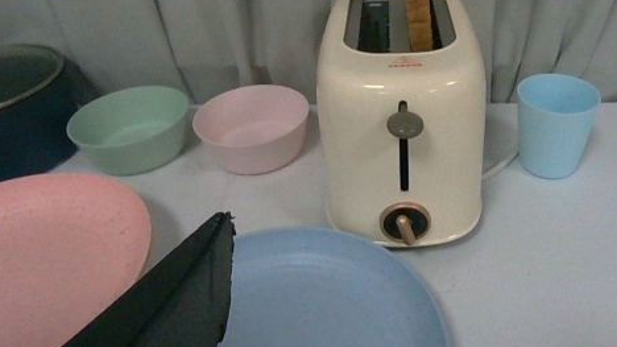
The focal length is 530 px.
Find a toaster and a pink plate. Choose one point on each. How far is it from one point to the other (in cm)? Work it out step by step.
Toaster: at (402, 111), depth ≈ 34.7 cm
Pink plate: at (54, 243), depth ≈ 43.2 cm
Difference in the image plane ≈ 30.7 cm
Depth difference = 43.2 - 34.7 = 8.5 cm
Total distance = √(difference in the image plane² + depth difference²) = √(30.7² + 8.5²) = 31.9 cm
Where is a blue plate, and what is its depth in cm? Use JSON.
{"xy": [335, 322], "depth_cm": 36.9}
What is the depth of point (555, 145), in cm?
47.9
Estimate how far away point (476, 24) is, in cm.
53.9
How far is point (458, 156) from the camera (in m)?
0.38
